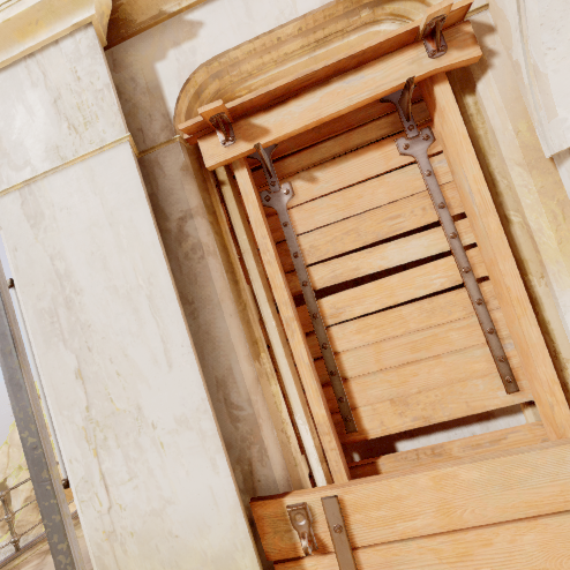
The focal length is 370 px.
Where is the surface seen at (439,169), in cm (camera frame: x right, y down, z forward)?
(89, -68, 220)

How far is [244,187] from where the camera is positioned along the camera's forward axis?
217cm

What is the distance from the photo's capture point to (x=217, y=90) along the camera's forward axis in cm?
229

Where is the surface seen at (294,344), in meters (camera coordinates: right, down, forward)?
(0.05, 0.34, 2.16)

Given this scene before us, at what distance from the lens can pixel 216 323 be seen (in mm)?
2196

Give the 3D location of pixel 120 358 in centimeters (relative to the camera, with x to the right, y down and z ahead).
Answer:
(-93, 41, 202)

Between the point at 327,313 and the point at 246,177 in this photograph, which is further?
the point at 327,313

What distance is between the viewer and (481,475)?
2.01 metres

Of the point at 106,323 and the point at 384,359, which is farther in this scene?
the point at 384,359

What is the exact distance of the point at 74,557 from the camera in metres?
2.31

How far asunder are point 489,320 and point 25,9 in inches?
123

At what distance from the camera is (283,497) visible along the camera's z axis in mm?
2142

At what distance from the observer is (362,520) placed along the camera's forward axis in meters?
2.09

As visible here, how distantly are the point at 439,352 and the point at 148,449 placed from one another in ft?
5.69

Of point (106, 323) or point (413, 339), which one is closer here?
point (106, 323)

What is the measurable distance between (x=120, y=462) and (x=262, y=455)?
80 cm

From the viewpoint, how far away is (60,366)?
207 centimetres

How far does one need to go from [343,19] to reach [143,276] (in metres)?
1.89

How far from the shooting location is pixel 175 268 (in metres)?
2.21

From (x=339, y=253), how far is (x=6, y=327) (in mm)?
2206

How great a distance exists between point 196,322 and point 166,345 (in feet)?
0.89
